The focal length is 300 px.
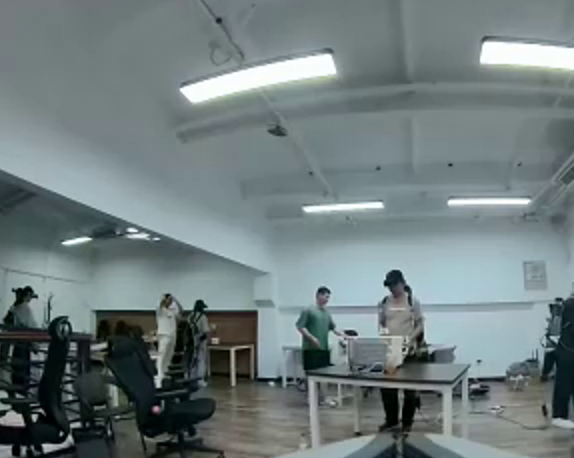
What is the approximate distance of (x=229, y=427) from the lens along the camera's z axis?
278.1cm

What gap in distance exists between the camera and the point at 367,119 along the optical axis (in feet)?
10.808

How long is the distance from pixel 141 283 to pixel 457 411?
5.888 metres

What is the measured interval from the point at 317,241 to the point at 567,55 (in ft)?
15.135

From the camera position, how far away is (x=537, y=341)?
3.619 metres

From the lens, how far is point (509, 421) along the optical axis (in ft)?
6.649

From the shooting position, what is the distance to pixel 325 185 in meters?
4.182

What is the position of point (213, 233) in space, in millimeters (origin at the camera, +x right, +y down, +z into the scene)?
(-999, 43, 4314)

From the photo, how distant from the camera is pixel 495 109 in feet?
7.982

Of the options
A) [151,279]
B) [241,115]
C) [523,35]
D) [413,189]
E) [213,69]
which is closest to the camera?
[523,35]

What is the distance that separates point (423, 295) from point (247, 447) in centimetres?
361.8

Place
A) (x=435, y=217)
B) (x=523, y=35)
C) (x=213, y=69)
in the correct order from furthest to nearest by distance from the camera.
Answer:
(x=435, y=217) > (x=213, y=69) > (x=523, y=35)

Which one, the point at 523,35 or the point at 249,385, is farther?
the point at 249,385

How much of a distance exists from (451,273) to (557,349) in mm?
2680

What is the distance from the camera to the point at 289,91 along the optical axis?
313.7 cm

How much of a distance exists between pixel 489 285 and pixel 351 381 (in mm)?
3730

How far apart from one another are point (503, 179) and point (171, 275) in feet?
18.970

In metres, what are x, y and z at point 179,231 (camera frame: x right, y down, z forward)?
(-1.268, 0.004, 3.740)

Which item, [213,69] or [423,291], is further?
[423,291]

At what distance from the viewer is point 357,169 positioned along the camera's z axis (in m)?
4.251

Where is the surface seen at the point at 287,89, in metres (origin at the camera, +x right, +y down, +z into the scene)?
(-0.052, -1.408, 3.107)

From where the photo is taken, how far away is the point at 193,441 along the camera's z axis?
7.111 feet

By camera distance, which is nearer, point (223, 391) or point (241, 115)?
point (241, 115)
